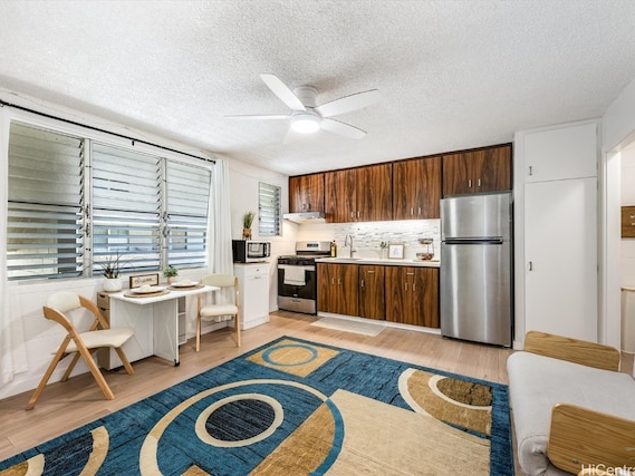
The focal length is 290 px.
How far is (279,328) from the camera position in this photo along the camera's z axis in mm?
4145

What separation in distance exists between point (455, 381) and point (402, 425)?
884mm

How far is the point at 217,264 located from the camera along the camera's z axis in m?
3.99

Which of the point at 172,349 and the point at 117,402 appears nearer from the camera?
the point at 117,402

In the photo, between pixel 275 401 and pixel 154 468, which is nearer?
pixel 154 468

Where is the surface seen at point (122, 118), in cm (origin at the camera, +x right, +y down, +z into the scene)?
(-197, -120, 294)

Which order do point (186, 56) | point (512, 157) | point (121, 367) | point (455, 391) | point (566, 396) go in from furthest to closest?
point (512, 157)
point (121, 367)
point (455, 391)
point (186, 56)
point (566, 396)

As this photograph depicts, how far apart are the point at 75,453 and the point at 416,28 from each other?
3.18m

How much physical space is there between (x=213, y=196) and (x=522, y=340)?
422 cm

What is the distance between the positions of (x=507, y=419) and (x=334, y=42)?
2.75 metres

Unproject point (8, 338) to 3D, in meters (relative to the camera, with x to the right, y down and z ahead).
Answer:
(-2.45, 0.80, 2.31)

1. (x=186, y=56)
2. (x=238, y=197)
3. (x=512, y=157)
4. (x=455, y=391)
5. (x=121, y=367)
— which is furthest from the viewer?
(x=238, y=197)

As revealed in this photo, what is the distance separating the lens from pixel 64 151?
9.04 feet

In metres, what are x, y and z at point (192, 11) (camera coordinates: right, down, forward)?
(-0.66, -1.20, 1.55)

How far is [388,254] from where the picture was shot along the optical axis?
15.8ft

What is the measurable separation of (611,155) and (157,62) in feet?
13.4

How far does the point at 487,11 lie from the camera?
155 cm

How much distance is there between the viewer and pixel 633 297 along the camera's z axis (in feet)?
10.5

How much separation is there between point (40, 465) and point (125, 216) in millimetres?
2227

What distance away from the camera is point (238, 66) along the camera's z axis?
2040 millimetres

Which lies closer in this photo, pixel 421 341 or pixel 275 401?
pixel 275 401

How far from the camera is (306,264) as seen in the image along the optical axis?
4932mm

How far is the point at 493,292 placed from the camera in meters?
3.51
